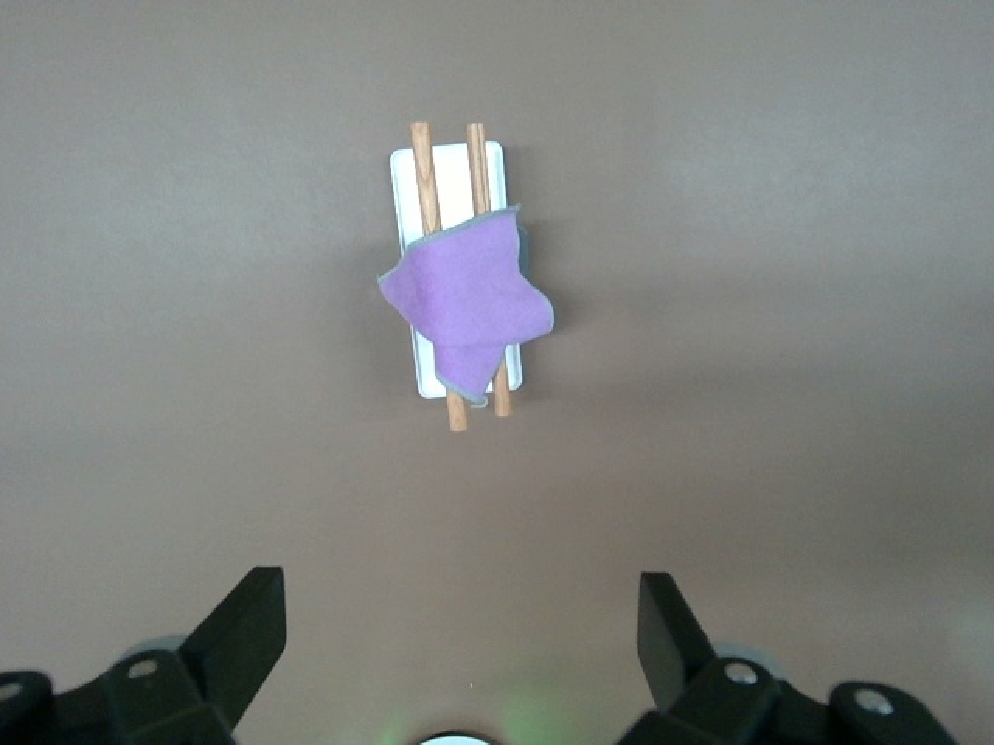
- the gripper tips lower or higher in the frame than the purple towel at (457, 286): lower
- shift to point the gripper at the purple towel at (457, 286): left: 1.0 in and up: 4.2 in
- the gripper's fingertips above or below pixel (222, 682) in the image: above
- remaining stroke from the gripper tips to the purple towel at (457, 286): 12.3 in
